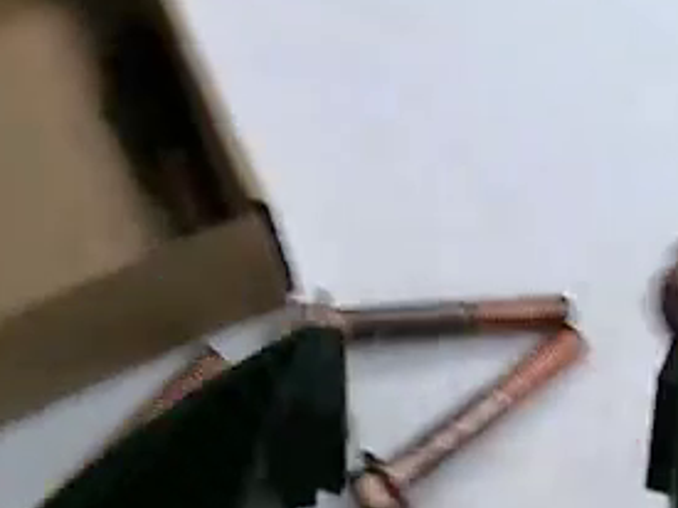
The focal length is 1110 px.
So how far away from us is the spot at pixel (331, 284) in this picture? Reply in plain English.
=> The camera is separated from the spot at pixel (331, 284) by 34cm.
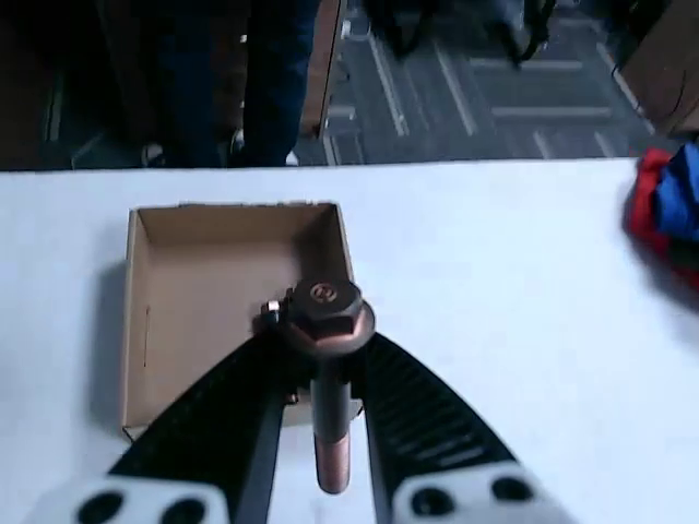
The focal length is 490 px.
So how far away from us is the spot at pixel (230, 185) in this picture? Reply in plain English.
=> The camera is separated from the spot at pixel (230, 185) by 48cm.
